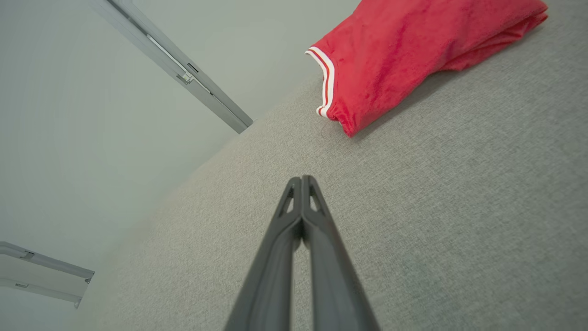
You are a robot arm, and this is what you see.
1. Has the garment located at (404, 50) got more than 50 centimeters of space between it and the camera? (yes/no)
no
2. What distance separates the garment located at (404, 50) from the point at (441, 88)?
about 4.8 centimeters
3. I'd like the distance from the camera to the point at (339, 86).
about 22.4 centimeters
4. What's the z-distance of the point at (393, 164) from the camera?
about 18.9 centimeters
